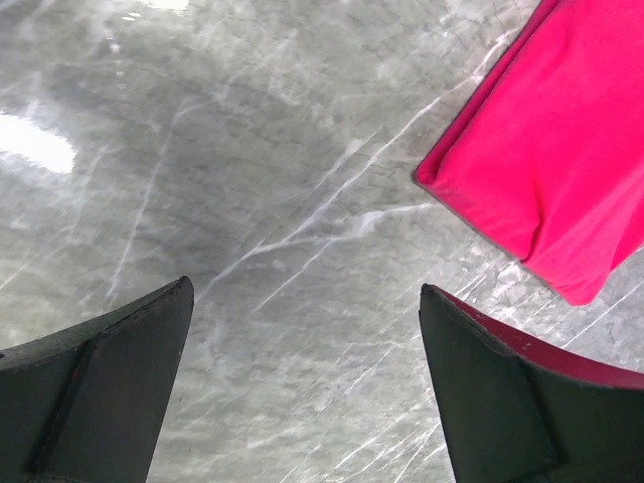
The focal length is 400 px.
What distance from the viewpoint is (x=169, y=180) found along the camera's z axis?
172 mm

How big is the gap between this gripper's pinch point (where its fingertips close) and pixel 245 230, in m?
0.06

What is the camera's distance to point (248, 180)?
0.609ft

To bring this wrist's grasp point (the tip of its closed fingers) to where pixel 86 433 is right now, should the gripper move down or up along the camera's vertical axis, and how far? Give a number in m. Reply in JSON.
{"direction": "down", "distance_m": 0.023}

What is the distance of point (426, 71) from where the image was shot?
196 mm

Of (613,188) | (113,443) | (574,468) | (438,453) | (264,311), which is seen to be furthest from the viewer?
(438,453)

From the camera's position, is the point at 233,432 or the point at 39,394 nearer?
the point at 39,394

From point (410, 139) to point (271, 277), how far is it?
10.5cm

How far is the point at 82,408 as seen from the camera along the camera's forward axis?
0.08 metres

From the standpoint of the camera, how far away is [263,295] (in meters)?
0.22

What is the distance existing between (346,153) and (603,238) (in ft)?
0.68

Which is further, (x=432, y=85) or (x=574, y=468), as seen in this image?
(x=432, y=85)

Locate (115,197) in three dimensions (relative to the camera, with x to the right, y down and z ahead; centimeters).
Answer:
(-8.8, -2.0, 16.7)

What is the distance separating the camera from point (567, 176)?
23.6cm

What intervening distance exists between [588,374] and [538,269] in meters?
0.23

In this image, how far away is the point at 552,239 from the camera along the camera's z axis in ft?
0.83

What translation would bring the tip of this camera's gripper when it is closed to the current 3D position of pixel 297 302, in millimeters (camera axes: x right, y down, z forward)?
(-7, 16, 78)

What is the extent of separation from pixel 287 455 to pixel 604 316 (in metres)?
0.32

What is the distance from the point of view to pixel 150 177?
0.554 ft

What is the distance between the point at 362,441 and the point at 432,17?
293 millimetres

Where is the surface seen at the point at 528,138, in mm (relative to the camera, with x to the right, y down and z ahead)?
(117, -60, 220)

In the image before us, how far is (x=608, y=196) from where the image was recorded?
0.817 feet

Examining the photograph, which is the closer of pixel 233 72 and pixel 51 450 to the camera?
pixel 51 450

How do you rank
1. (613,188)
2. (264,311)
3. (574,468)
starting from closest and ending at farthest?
1. (574,468)
2. (264,311)
3. (613,188)

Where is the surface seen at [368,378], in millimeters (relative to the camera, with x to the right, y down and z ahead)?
(34, 96, 281)

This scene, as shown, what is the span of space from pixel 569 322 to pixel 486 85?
0.25 metres

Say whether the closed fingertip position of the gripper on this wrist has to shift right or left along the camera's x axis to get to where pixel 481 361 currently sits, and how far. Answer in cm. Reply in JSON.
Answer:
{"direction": "right", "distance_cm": 4.4}
